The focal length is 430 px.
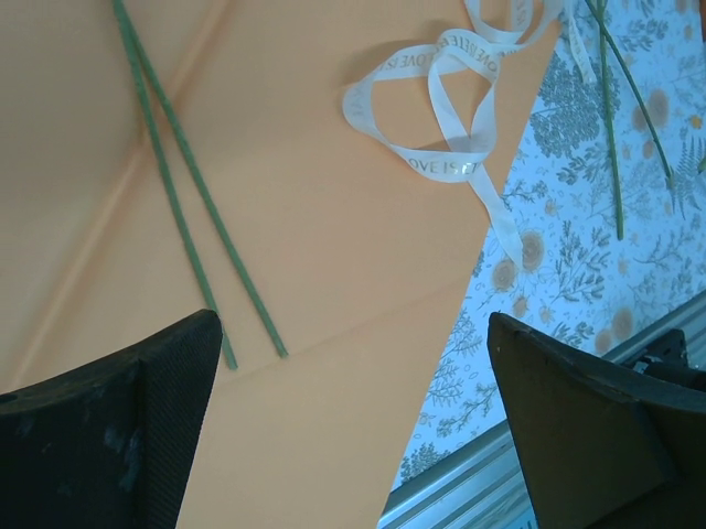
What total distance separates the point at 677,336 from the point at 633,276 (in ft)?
0.386

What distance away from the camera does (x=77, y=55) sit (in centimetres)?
24.6

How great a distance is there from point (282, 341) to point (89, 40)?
22.1 cm

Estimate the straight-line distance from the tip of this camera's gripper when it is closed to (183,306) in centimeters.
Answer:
16.8

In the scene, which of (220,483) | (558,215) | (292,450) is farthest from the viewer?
(558,215)

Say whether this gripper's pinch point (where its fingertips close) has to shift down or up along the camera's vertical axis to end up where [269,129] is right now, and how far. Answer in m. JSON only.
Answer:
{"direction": "up", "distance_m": 0.113}

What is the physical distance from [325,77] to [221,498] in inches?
12.12

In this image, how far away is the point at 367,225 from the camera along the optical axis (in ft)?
1.110

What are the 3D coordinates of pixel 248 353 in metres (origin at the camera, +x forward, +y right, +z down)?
(0.299, -0.069, 0.061)

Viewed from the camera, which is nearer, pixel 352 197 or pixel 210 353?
pixel 210 353

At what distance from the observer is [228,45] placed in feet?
0.933

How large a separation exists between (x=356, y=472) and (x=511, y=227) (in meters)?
0.259

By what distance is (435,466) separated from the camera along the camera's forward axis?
380 mm

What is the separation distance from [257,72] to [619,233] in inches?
16.95

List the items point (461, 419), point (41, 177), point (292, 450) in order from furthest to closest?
1. point (461, 419)
2. point (292, 450)
3. point (41, 177)

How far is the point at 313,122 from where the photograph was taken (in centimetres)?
31.4

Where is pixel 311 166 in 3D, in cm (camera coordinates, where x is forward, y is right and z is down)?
(31.5, -2.7, -7.2)

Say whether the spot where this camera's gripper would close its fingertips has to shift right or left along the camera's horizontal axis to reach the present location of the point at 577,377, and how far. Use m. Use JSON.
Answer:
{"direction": "right", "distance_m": 0.046}

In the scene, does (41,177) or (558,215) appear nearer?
(41,177)

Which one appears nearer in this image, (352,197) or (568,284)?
(352,197)

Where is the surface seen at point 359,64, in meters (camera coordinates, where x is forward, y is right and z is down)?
(0.329, 0.008, -0.154)

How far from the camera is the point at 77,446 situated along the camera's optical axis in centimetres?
7.4

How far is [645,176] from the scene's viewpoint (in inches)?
20.12

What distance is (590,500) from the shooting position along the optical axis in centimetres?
8.4

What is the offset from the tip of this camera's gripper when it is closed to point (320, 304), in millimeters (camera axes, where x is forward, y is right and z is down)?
(173, -22, 11)

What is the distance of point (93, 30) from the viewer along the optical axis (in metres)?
0.249

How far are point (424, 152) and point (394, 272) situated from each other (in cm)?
10.3
